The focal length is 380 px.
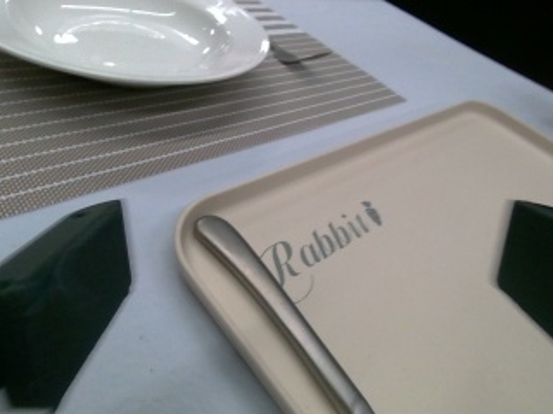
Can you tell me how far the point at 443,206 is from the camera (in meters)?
0.259

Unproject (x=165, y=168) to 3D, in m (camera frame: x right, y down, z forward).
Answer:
(-0.064, -0.022, 0.216)

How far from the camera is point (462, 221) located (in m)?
0.252

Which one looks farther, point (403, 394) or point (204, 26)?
point (204, 26)

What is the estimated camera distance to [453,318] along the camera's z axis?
192mm

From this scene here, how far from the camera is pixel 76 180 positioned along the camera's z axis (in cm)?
19.2

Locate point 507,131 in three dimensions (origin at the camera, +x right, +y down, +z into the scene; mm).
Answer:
(232, -76, 377)

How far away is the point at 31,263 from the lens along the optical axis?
0.062 metres

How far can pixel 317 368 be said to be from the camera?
14.7 centimetres

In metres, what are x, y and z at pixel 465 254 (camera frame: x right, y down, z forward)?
(0.116, 0.029, 0.230)

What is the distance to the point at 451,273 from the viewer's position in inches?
8.47

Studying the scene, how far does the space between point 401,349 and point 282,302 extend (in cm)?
6.0

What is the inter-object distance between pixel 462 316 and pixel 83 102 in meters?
0.256

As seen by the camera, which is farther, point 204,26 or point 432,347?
point 204,26

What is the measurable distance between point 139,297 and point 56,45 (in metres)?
0.208

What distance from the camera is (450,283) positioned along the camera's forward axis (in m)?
0.209

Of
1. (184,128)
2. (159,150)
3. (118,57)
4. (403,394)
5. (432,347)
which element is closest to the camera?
(403,394)

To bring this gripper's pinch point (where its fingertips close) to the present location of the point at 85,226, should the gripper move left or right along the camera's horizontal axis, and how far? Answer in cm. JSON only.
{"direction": "left", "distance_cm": 4.7}

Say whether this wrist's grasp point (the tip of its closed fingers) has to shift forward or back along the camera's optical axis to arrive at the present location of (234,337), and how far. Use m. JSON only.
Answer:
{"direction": "forward", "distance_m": 0.032}

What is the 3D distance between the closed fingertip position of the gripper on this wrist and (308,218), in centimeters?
10.1

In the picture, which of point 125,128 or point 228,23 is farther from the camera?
point 228,23

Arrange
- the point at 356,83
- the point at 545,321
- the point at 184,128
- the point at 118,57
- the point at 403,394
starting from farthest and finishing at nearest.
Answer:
the point at 356,83
the point at 118,57
the point at 184,128
the point at 403,394
the point at 545,321

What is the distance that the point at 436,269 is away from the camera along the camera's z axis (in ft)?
0.699

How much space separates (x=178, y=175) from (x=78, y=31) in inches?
6.52

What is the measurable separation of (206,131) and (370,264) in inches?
5.37

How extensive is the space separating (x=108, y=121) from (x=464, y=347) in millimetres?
236

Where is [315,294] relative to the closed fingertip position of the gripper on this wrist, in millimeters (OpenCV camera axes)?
(10, 34, 65)
